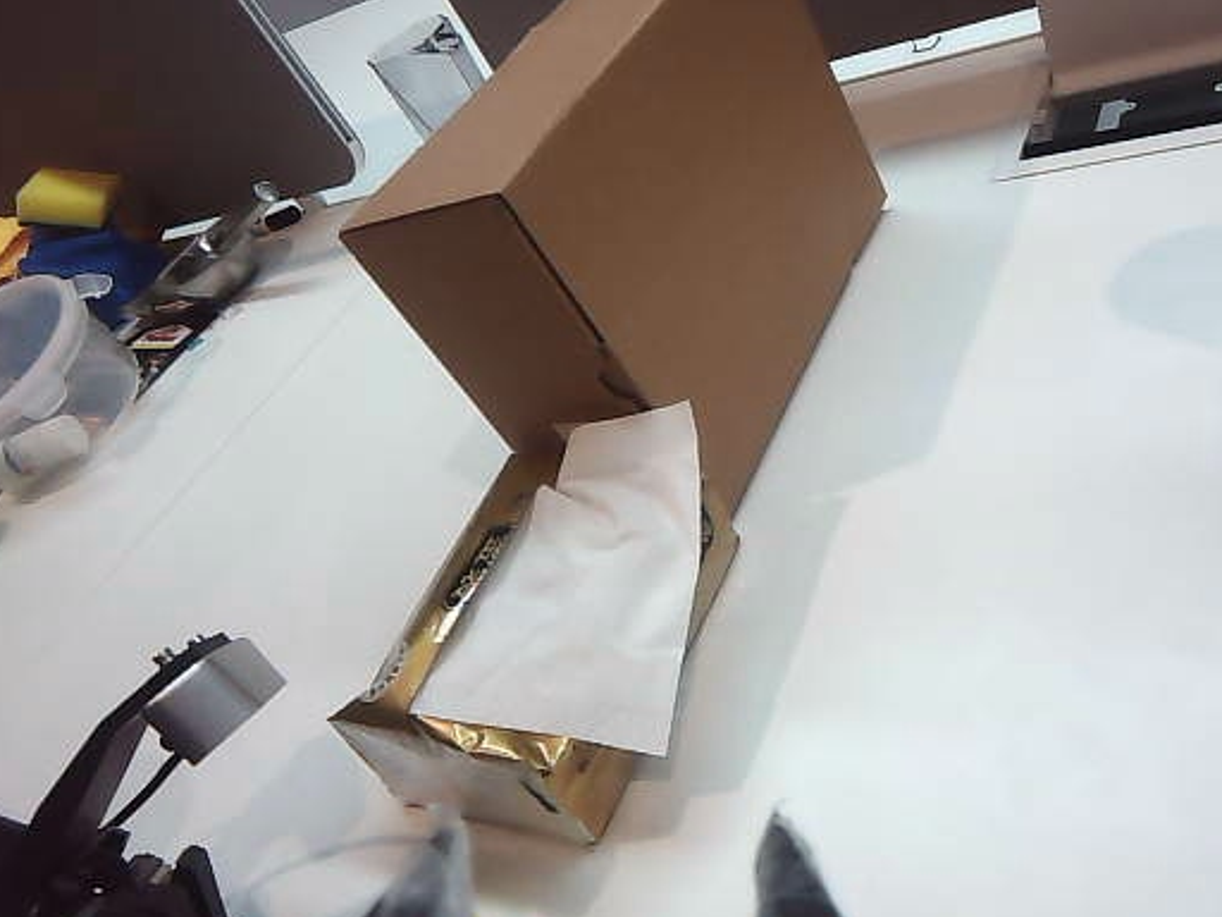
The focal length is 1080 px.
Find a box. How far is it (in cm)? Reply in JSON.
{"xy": [631, 230], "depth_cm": 40.9}
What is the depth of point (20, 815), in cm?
53.1
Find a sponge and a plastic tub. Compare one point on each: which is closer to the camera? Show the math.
Sponge: pixel (70, 199), depth ≈ 103.0 cm
Plastic tub: pixel (36, 373), depth ≈ 79.7 cm
Comparison: 79.7 < 103.0
Closer: plastic tub
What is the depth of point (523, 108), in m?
0.414
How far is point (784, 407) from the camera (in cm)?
49.8
